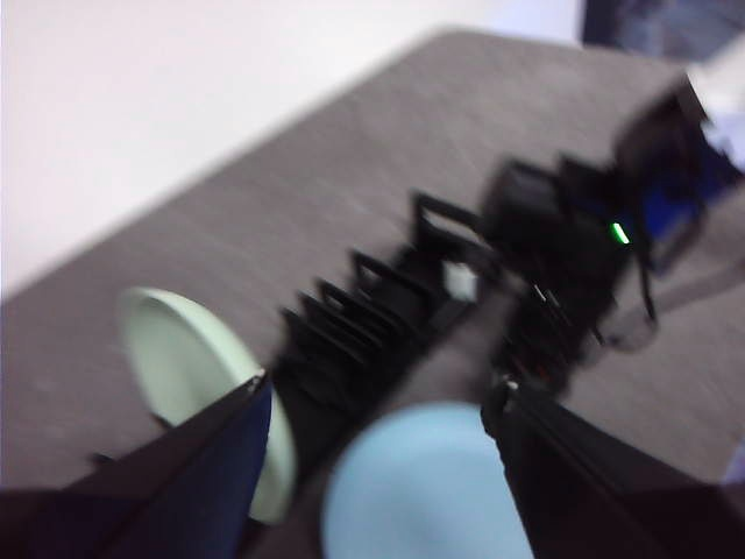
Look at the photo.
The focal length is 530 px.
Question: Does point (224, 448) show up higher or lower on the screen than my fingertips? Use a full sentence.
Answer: Point (224, 448) is lower in the image.

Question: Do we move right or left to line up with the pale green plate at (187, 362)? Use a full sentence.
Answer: Relative to the end effector, the pale green plate at (187, 362) falls on the left.

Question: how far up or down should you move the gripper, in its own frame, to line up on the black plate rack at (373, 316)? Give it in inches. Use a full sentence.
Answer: The TCP, moving up or down in the gripper's frame to center on the black plate rack at (373, 316), needs to go 5.2 inches down.

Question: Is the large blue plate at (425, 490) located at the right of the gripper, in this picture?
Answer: Yes.

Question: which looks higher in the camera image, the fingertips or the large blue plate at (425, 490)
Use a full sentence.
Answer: In the camera image, the fingertips appear higher than the large blue plate at (425, 490).

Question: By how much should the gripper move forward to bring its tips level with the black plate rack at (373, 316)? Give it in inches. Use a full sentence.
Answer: Counting only the direction the gripper points, the black plate rack at (373, 316) is ahead of the jaw tips by 13.1 inches.

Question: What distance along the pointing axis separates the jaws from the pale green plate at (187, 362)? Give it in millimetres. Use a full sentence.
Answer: In the gripper's forward direction, the gap from the tips to the pale green plate at (187, 362) measures 277 millimetres.

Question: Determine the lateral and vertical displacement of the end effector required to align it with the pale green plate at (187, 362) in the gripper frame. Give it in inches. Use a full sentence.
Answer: To line the gripper up with the pale green plate at (187, 362) in its own frame, it should move 6.4 inches left and 5.9 inches down.

